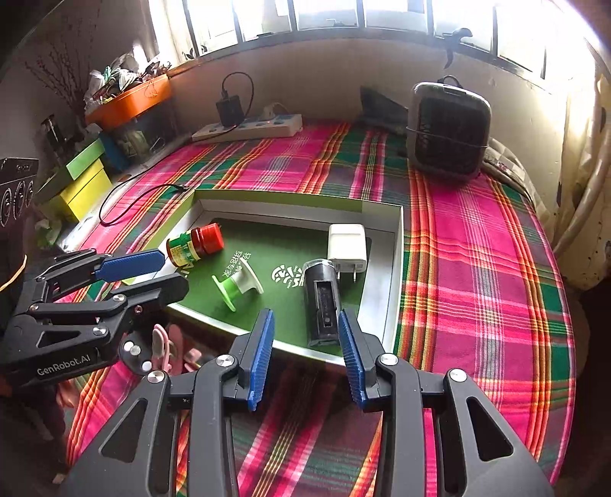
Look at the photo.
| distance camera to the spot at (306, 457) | 11.4 cm |
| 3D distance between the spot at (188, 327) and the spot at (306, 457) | 13.9 cm |
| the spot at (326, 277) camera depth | 17.6 cm |
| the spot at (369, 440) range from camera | 11.6 cm |
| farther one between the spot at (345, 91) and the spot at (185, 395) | The spot at (345, 91) |
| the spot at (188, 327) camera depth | 17.5 cm |
